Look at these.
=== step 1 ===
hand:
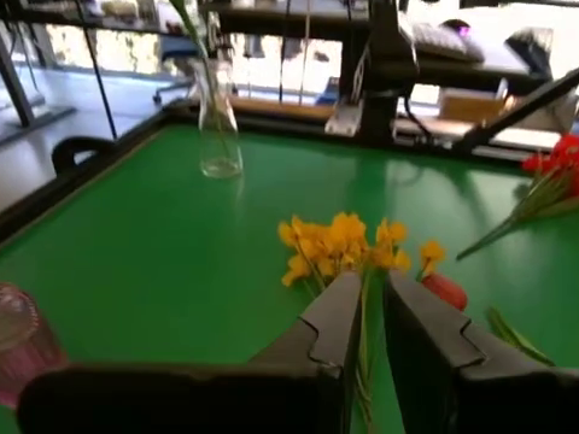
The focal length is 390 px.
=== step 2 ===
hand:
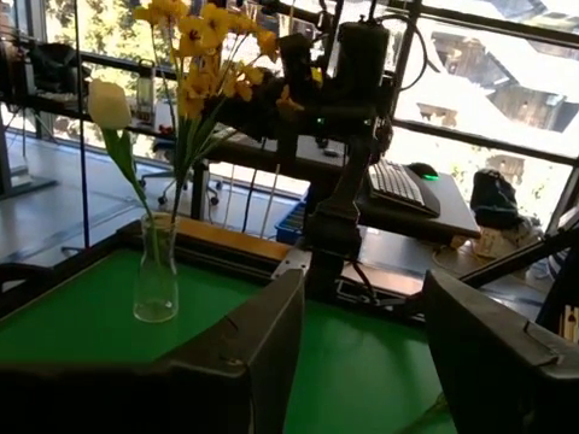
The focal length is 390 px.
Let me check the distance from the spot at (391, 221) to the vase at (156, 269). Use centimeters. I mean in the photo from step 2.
57.6

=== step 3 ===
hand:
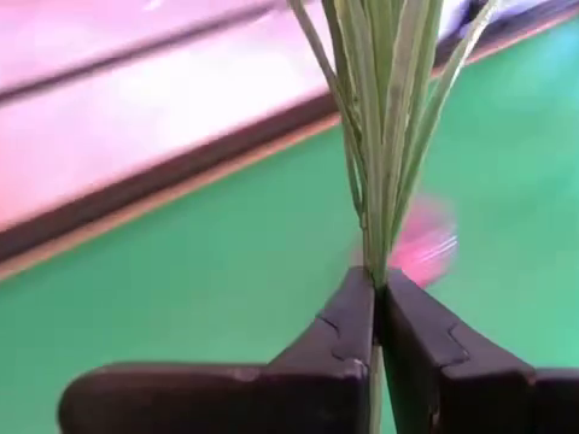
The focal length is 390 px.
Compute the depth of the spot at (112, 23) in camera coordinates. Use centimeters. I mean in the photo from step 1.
180.8

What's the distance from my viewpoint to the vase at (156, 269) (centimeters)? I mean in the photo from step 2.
51.9

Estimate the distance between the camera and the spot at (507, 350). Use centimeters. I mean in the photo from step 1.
6.0

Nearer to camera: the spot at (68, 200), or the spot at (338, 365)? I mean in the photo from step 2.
spot at (338, 365)

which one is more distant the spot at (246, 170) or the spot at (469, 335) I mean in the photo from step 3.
spot at (246, 170)

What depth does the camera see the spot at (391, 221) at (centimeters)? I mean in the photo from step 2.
91.5

